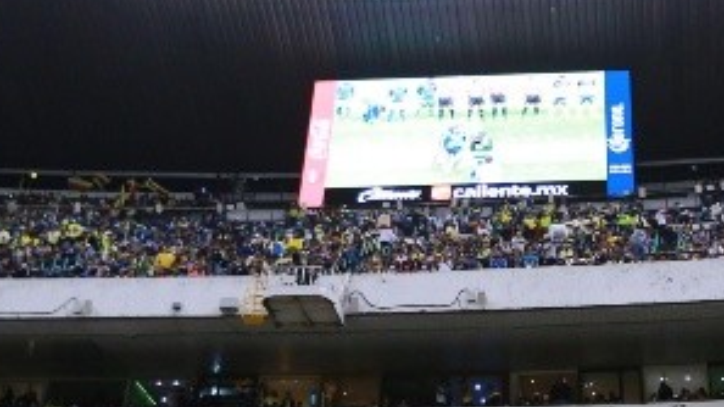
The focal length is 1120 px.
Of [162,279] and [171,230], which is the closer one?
[162,279]

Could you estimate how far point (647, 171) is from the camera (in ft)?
129

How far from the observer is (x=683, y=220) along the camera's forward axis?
33338 millimetres

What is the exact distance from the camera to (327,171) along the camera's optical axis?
1341 inches

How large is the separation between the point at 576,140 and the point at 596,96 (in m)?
1.59

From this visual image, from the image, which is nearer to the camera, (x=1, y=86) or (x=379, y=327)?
(x=379, y=327)

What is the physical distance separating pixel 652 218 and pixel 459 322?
7.72 metres

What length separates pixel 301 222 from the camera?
37470 mm

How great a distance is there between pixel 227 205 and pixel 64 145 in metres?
6.03

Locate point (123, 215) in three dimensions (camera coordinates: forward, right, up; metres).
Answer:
(39.77, -8.03, -0.46)

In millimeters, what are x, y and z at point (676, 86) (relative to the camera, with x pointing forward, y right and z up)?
(35472, 10146, 3805)

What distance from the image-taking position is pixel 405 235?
34472 millimetres

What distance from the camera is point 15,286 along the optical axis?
107ft

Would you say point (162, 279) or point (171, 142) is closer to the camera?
point (162, 279)

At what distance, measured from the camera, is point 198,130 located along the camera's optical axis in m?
39.8

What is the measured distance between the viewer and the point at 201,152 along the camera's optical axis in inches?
1613

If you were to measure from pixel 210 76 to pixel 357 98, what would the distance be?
525 cm

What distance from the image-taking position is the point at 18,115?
40.4m

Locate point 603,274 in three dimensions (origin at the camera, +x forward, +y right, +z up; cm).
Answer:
(2856, 626, -183)

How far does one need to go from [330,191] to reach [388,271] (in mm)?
4020

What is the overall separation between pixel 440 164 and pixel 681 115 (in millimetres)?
9005
